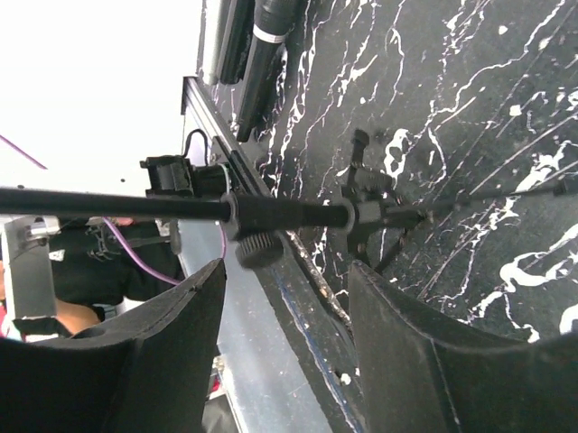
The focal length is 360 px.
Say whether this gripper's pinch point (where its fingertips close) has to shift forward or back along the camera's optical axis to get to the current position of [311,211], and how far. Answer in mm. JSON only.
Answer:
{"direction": "forward", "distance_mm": 30}

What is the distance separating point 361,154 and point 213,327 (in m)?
0.240

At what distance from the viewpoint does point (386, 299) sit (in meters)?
0.098

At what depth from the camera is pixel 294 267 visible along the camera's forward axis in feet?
1.573

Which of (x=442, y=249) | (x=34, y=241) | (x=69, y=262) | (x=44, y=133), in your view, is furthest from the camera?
(x=69, y=262)

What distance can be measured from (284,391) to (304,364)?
109mm

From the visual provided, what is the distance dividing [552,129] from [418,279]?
145 millimetres

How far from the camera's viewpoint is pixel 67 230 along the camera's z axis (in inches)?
41.08

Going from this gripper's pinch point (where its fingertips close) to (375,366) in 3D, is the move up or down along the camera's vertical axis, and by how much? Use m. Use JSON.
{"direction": "down", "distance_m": 0.022}

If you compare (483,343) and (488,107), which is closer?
(483,343)

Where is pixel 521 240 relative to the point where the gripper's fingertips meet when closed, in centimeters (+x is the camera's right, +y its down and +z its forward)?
(14.5, -0.7, 6.7)

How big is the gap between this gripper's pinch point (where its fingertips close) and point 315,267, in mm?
290

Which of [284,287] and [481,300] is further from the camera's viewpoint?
[284,287]

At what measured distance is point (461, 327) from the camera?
0.079 m

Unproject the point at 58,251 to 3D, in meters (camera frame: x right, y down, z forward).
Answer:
(-0.689, 0.093, 1.044)

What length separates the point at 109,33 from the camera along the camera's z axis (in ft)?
2.148

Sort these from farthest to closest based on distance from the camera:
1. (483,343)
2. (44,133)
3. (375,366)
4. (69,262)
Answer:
(69,262) → (44,133) → (375,366) → (483,343)

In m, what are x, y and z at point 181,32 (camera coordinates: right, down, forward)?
(-0.217, -0.378, 0.704)

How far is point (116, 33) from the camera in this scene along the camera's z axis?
659 millimetres

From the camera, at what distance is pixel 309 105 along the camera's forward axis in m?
0.392

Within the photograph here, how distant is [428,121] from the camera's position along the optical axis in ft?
0.862

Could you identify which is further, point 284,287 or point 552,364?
point 284,287

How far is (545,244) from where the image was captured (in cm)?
20.5

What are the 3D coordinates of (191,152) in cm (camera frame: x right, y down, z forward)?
(-23.0, -15.9, 82.6)

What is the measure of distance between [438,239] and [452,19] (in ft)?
0.504

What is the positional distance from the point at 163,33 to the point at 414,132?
0.619 meters

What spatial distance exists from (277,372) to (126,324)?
0.543 m
